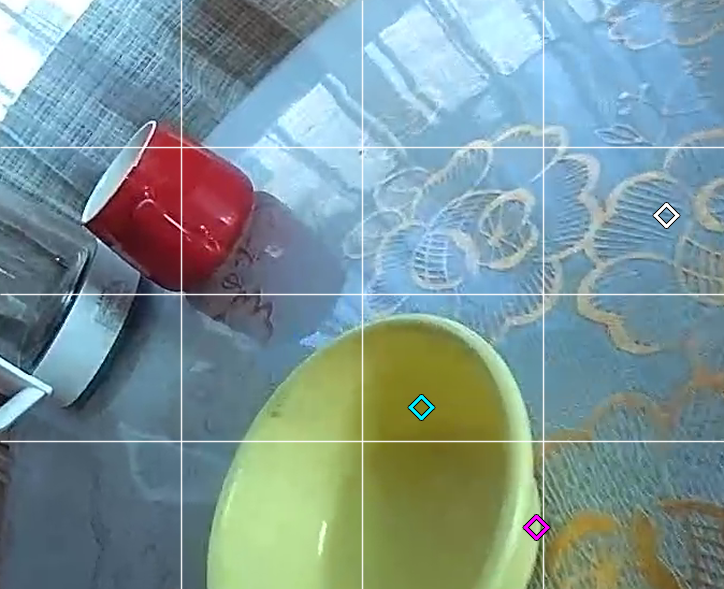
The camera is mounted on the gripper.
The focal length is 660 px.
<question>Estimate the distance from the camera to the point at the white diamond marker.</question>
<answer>19.8 cm</answer>
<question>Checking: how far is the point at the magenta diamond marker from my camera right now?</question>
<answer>15.7 cm</answer>
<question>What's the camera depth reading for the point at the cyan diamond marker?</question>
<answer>19.8 cm</answer>
